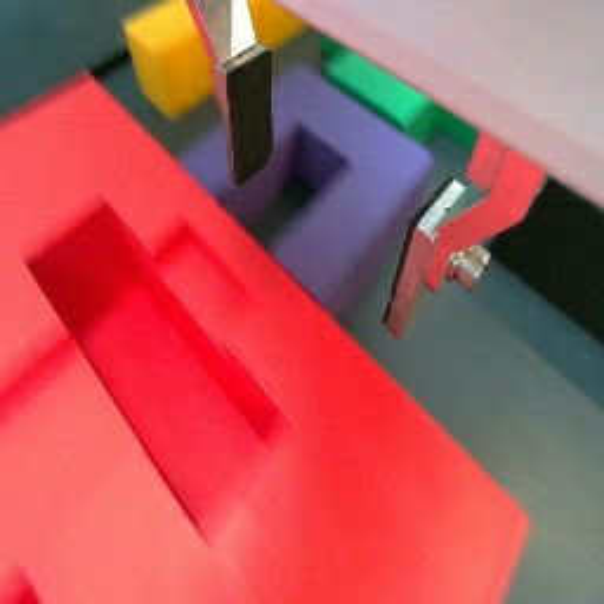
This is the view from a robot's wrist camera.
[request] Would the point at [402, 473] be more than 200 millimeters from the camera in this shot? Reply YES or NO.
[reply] NO
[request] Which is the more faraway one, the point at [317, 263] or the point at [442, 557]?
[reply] point at [317, 263]
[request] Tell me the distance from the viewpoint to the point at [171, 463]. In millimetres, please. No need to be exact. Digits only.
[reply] 150
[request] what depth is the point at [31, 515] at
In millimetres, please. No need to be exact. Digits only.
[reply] 107
